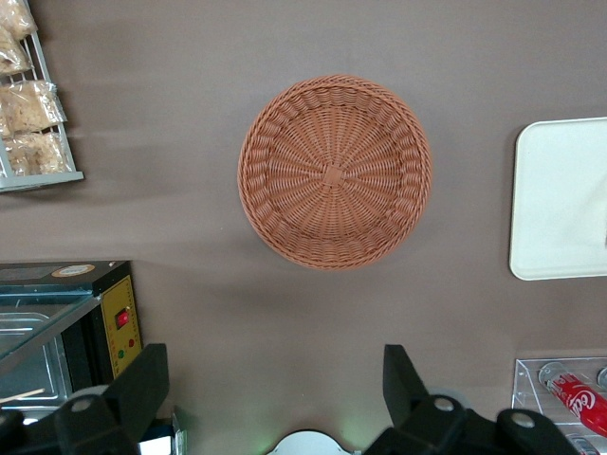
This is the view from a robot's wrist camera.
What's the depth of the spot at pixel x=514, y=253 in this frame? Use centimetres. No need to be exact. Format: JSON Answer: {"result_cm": 63}
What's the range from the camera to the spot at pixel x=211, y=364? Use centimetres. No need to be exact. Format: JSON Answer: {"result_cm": 70}
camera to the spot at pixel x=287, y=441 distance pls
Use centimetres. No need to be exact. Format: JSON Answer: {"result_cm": 70}
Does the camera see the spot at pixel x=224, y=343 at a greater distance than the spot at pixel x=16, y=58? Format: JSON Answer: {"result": true}
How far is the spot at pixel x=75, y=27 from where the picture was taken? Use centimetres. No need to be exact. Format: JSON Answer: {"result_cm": 57}
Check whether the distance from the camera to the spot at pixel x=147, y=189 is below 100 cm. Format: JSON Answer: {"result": true}
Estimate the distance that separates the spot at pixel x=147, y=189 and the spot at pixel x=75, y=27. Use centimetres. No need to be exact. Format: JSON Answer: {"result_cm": 27}
